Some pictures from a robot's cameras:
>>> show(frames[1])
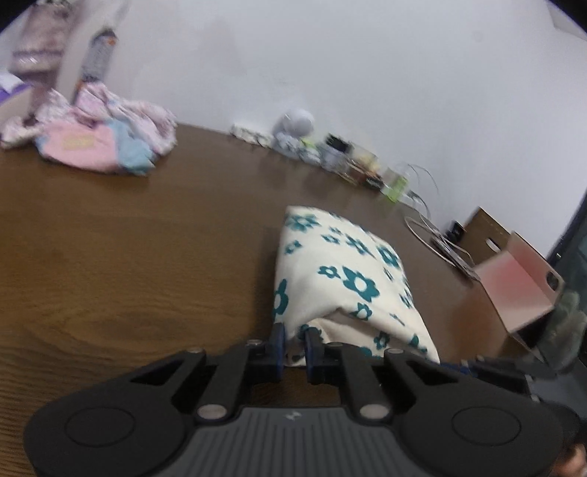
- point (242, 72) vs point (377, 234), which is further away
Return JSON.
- {"answer": "point (242, 72)"}
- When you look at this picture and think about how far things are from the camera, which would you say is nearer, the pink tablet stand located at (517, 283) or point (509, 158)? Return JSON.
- {"answer": "pink tablet stand located at (517, 283)"}
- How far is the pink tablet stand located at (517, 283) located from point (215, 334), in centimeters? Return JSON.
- {"answer_cm": 69}
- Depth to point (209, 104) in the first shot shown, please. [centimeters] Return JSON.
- {"answer_cm": 61}
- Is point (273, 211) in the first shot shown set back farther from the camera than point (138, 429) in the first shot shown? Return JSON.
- {"answer": true}
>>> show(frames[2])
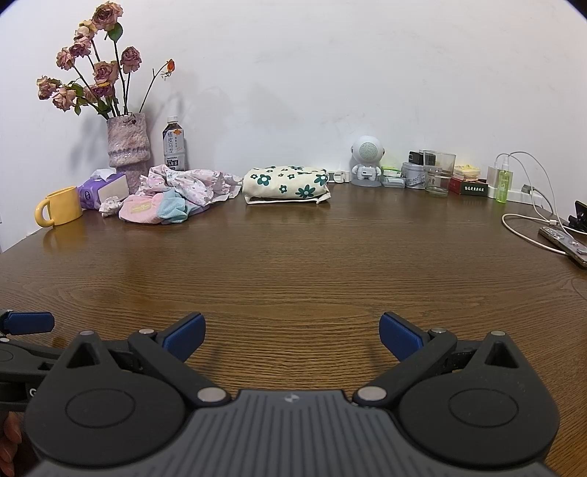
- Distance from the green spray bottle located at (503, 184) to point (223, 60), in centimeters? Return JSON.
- {"answer_cm": 85}
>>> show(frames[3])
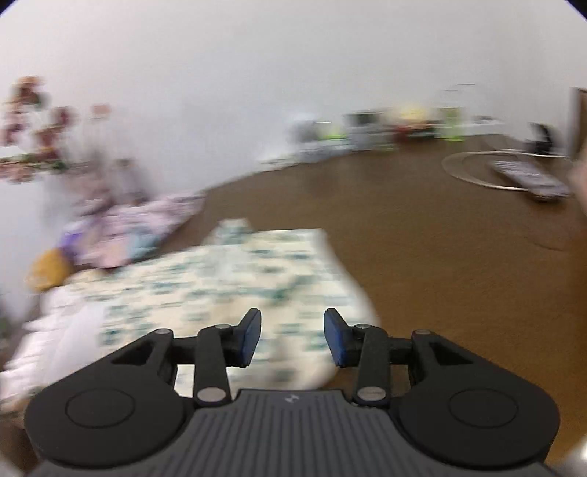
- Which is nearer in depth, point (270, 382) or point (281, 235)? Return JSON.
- {"answer": "point (270, 382)"}
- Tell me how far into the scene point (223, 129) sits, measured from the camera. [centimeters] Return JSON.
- {"answer_cm": 70}
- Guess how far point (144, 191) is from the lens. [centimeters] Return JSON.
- {"answer_cm": 71}
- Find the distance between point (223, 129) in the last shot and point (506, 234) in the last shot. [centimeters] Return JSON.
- {"answer_cm": 71}
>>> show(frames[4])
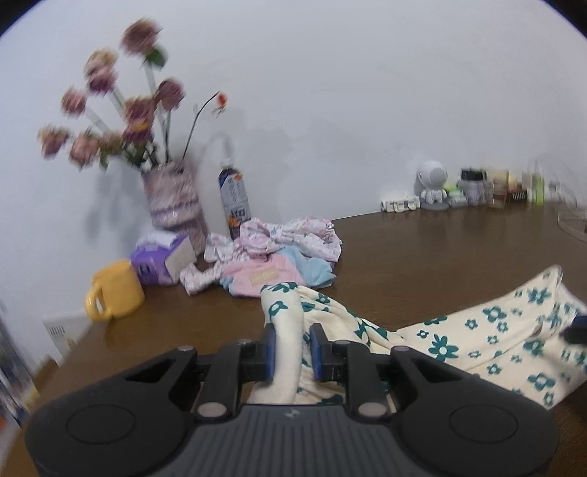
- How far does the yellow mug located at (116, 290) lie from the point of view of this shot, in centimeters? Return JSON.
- {"answer_cm": 42}
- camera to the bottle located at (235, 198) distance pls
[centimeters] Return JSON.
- {"answer_cm": 63}
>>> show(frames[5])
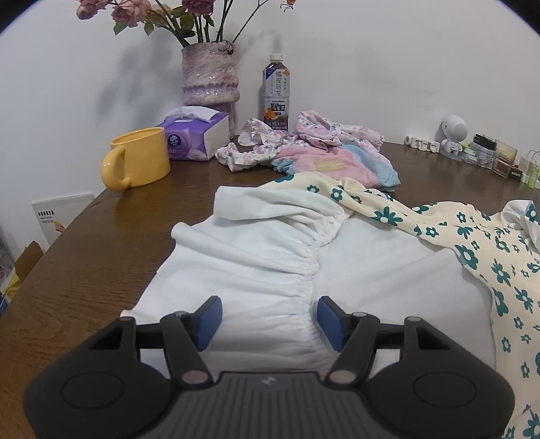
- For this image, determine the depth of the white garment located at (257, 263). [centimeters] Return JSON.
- {"answer_cm": 19}
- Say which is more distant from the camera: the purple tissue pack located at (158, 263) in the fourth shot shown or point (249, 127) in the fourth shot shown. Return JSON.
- {"answer": "point (249, 127) in the fourth shot shown"}
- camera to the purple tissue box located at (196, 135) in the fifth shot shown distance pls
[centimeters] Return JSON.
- {"answer_cm": 39}
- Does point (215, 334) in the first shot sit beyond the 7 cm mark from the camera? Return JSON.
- {"answer": true}
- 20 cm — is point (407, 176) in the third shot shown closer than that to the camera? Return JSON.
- {"answer": false}
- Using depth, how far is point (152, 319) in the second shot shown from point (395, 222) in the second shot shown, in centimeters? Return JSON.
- {"answer_cm": 37}
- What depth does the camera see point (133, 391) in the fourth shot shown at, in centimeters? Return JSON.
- {"answer_cm": 6}
